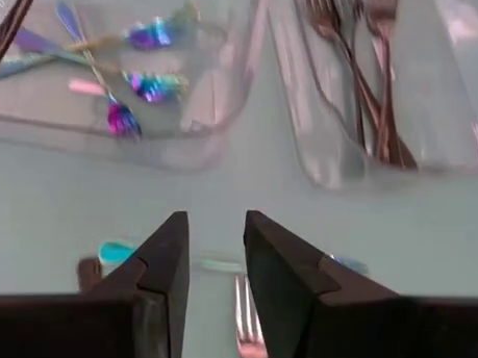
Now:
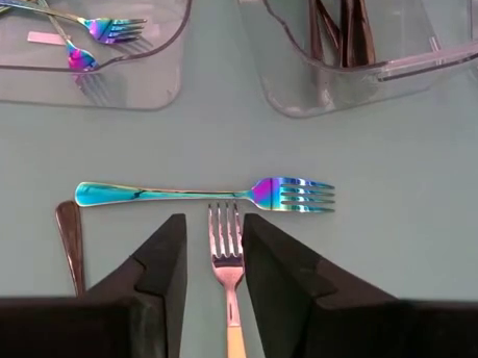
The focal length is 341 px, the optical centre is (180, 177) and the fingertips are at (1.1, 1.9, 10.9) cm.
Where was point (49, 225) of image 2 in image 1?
[67, 280]
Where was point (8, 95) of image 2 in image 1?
[43, 144]
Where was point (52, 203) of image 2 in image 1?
[73, 257]
